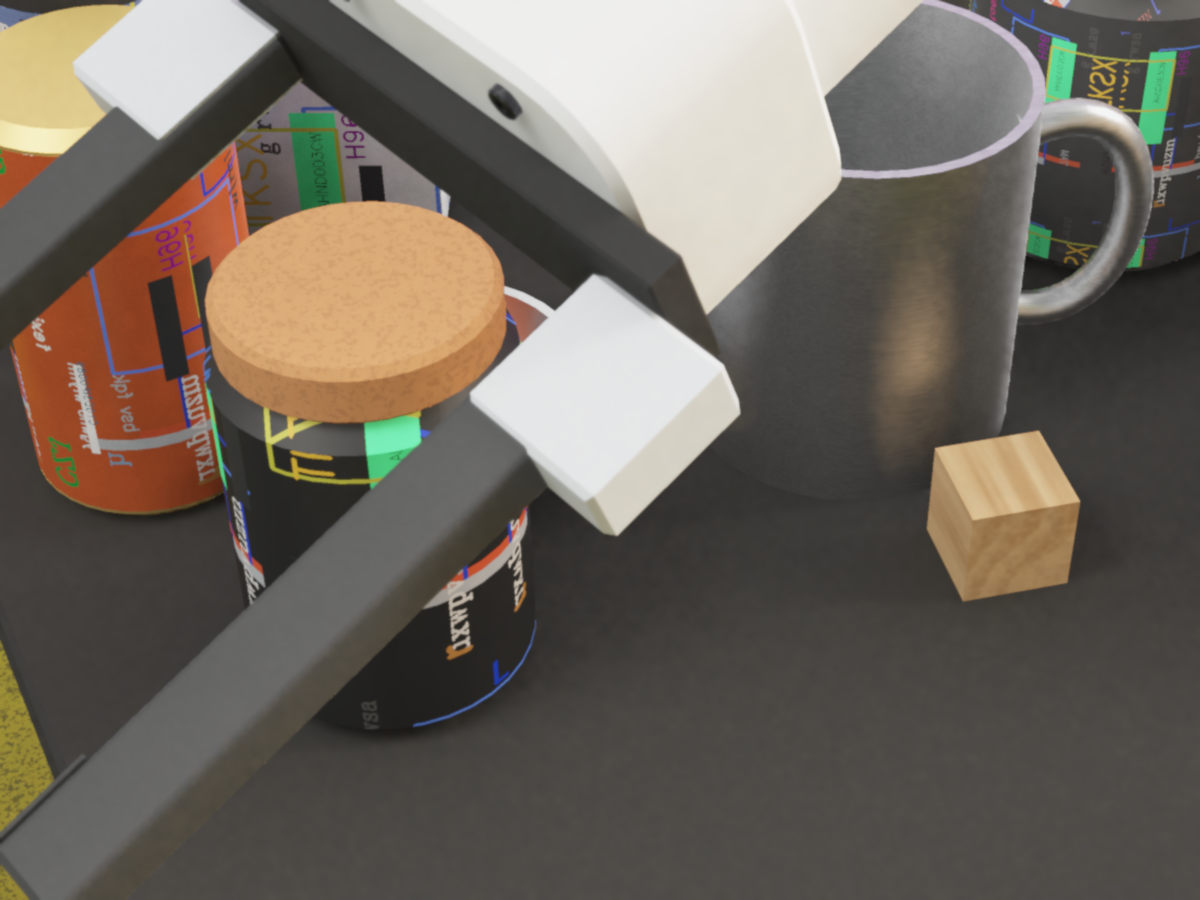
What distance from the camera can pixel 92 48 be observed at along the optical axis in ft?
1.055

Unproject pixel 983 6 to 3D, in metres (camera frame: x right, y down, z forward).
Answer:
(0.111, -0.129, 0.646)

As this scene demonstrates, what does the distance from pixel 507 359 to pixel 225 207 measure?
0.980 feet

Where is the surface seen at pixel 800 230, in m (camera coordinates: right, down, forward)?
(0.049, -0.054, 0.546)

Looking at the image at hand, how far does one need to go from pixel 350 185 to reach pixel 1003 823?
29.1cm

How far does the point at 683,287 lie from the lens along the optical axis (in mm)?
271

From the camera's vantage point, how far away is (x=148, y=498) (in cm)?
59.1

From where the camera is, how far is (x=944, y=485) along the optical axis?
1.864 feet

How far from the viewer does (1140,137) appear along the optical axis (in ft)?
1.924

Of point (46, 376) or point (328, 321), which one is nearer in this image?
point (328, 321)

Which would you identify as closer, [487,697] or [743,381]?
[487,697]

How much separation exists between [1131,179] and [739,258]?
0.325 metres

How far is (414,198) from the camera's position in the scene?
2.243ft

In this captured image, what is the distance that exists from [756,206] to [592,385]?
0.039 m

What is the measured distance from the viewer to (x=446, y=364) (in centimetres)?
47.3

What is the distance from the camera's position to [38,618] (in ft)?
1.873

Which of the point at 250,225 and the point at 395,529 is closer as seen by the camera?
the point at 395,529
